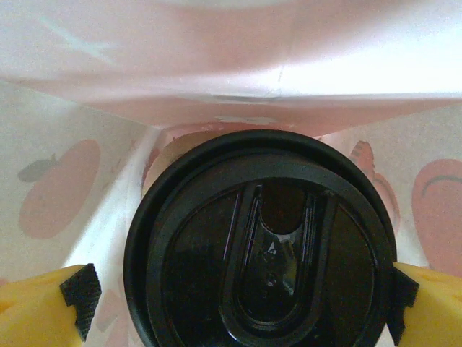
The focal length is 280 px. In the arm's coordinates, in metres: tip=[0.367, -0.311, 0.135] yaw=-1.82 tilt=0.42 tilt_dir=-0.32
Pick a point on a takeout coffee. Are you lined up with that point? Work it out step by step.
Takeout coffee: pixel (263, 246)
Where the gripper would land: (235, 273)
Error right in the image ≈ 0.009 m
Error up in the image ≈ 0.009 m
Image right, in the arm's axes = (cos(yaw), sin(yaw)) = (cos(-1.82), sin(-1.82)) = (-0.247, -0.969)
Image up, in the arm's axes = (-sin(yaw), cos(yaw)) = (0.969, -0.247)
Move = error right × image right + error up × image up = 0.009 × (-0.247, -0.969) + 0.009 × (0.969, -0.247) = (0.006, -0.011) m
Goal = tip + move = (0.367, -0.311) + (0.006, -0.011) = (0.373, -0.322) m
Distance to move = √(0.006² + (-0.011)²) = 0.013 m
Lined up (within 0.02 m)? 0.013 < 0.02, so yes
